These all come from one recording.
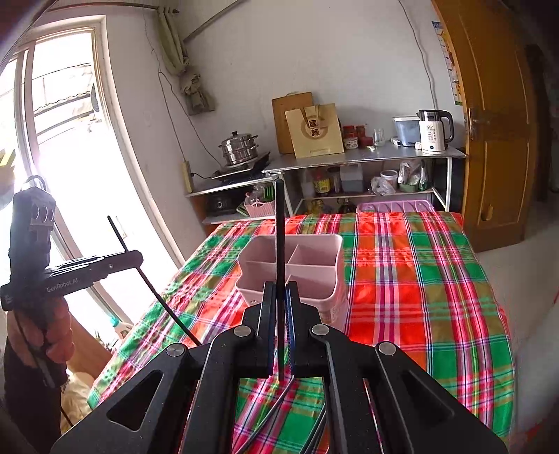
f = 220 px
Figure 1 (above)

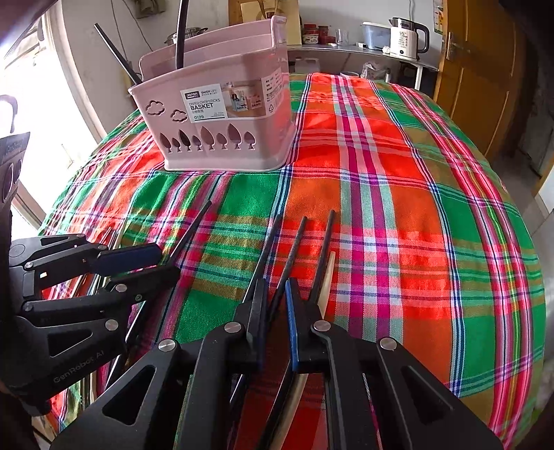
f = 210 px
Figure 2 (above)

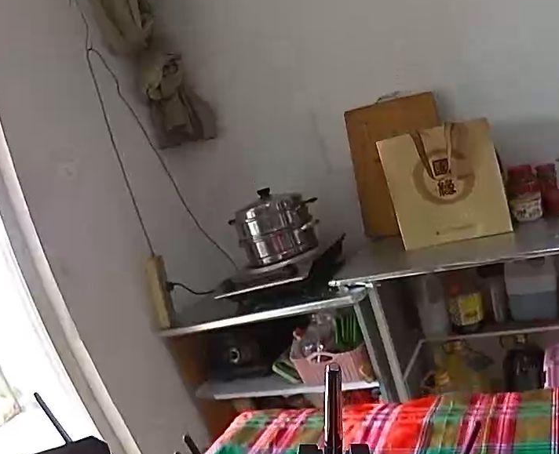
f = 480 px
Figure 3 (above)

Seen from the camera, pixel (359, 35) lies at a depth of 153.9 centimetres.
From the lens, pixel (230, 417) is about 168.8 centimetres away.
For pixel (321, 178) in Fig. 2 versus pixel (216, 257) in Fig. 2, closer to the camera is pixel (216, 257) in Fig. 2.
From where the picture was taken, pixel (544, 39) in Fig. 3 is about 126.5 centimetres away.
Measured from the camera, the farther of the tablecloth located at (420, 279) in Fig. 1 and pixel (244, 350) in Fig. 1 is the tablecloth located at (420, 279) in Fig. 1.
